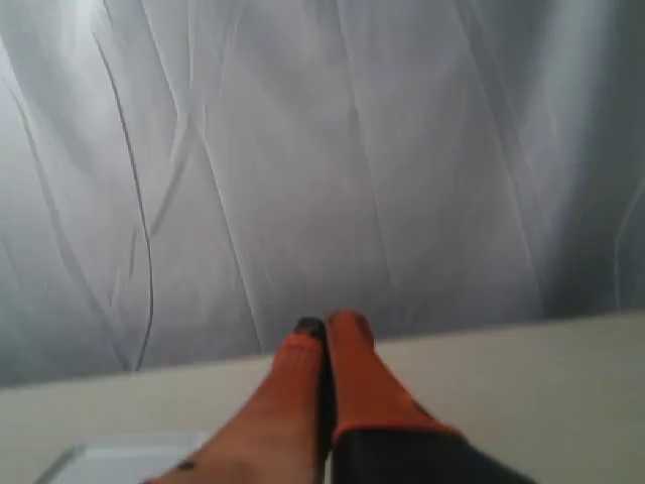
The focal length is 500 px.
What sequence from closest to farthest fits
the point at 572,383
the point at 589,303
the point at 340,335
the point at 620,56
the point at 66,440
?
1. the point at 340,335
2. the point at 572,383
3. the point at 66,440
4. the point at 620,56
5. the point at 589,303

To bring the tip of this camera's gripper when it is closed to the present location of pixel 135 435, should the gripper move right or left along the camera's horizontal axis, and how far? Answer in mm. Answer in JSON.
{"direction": "left", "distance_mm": 218}

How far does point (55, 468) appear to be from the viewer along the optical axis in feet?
1.795

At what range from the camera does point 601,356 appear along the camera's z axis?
1.897 ft

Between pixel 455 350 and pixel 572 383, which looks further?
pixel 455 350

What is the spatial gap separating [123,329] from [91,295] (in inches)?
3.27

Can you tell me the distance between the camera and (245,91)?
785 mm

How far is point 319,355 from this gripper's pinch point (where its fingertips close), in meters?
0.025

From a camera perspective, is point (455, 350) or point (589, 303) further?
point (589, 303)

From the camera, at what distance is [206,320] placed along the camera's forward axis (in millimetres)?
895

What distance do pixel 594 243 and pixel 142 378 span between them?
0.713 m

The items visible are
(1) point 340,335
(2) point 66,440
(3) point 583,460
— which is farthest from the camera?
(2) point 66,440

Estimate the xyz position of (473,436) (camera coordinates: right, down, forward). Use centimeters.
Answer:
(14.7, 20.8, 48.7)

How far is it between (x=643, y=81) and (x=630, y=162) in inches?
4.61

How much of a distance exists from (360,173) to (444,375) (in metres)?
0.340

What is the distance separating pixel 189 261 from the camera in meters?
0.871

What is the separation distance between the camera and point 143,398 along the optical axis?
67.8cm

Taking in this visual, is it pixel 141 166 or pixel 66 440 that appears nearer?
pixel 66 440

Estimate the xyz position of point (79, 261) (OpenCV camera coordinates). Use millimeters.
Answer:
(-431, 71, 890)

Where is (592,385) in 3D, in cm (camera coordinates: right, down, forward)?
(28.5, 17.3, 52.8)

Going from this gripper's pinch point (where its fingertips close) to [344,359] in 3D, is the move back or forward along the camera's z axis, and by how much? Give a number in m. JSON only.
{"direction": "back", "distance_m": 0.027}

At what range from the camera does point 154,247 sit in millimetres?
872

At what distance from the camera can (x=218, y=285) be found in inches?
34.52

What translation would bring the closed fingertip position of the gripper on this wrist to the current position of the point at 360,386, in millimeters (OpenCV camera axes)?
(5, -6, -36)

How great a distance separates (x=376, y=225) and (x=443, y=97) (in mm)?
224

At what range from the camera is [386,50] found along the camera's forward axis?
0.745 m

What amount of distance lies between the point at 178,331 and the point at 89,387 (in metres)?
0.192
